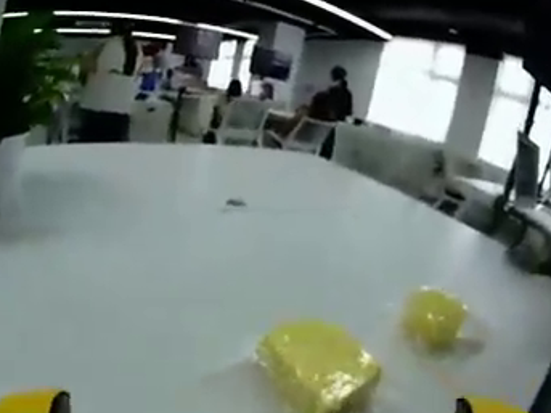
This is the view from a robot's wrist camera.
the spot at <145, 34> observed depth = 530.9 centimetres
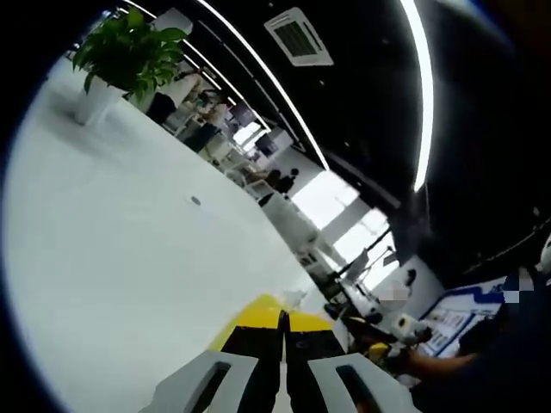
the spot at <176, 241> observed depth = 31.1 centimetres
